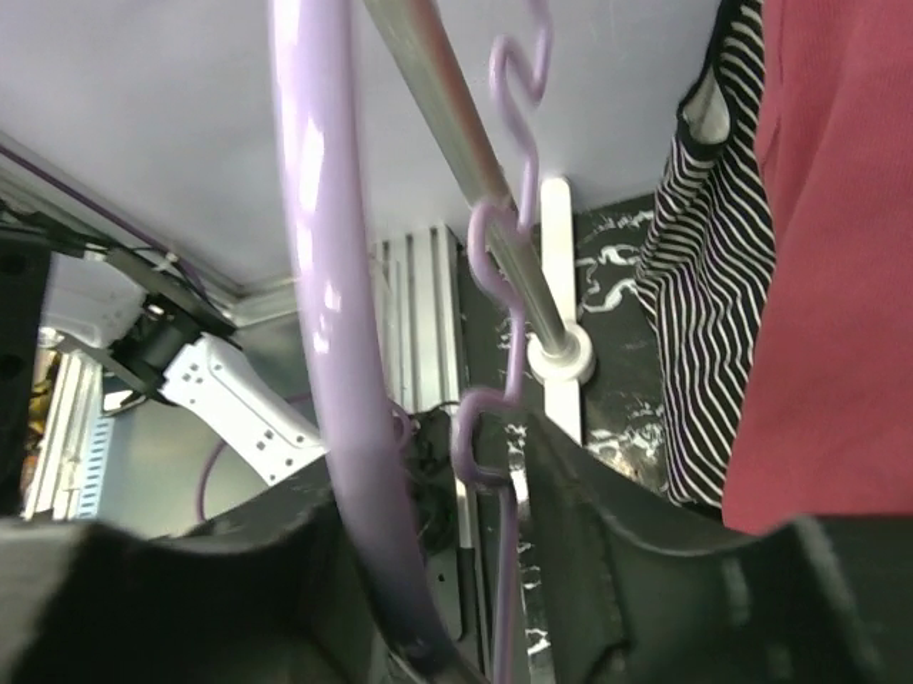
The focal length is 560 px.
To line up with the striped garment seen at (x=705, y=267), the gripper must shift right.
